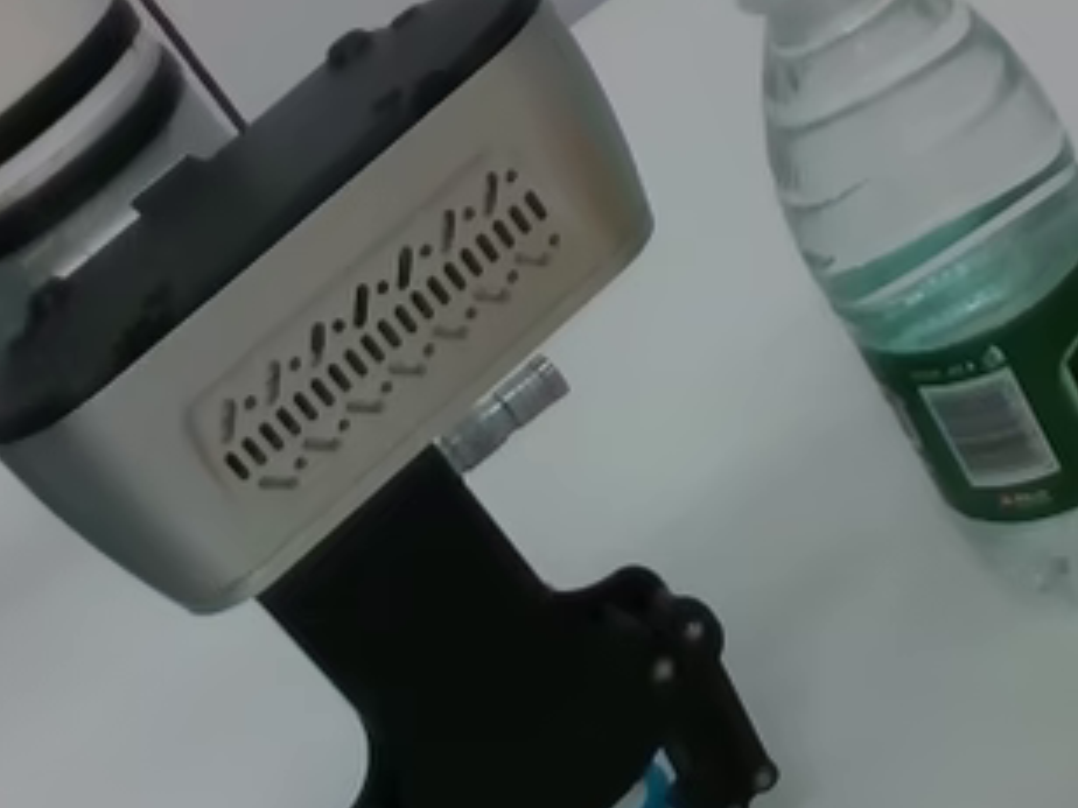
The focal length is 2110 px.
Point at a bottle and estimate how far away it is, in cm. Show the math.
Location: (936, 201)
Edge pixels: (815, 282), (1072, 154)
Size in the image = sqrt((1072 - 815)^2 + (282 - 154)^2) = 287 px
Actual size: about 5.8 cm
Distance = focal length * actual size / size in the image = 2110 * 5.8 / 287 = 42.6 cm
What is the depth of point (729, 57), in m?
0.763
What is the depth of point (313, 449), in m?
0.317
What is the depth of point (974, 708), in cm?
48.0
